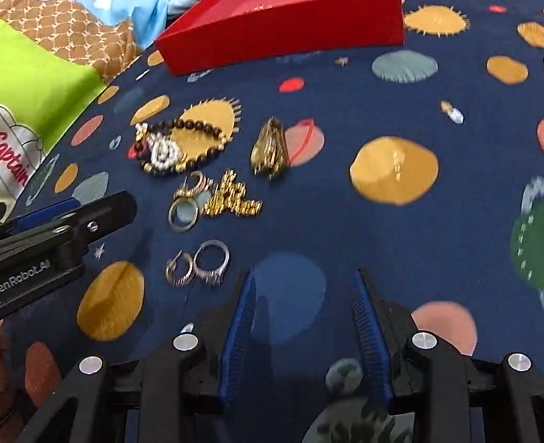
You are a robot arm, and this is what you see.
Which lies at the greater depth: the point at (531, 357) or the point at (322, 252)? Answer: the point at (322, 252)
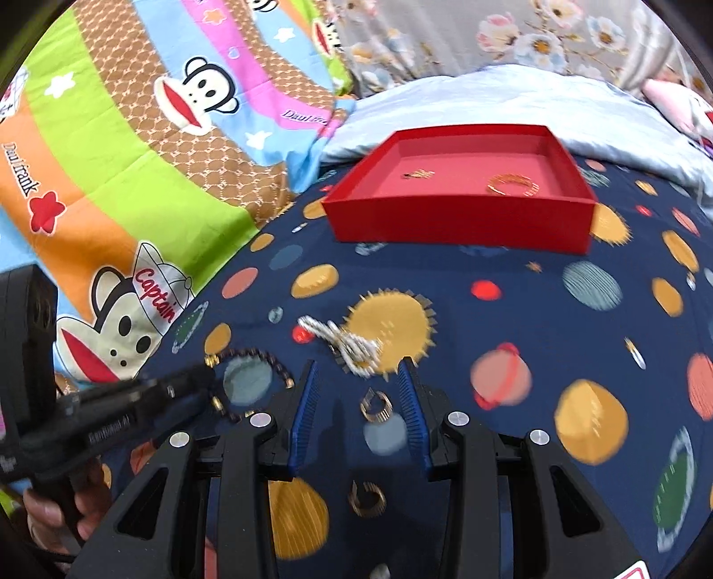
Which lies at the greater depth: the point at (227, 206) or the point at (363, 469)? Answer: the point at (227, 206)
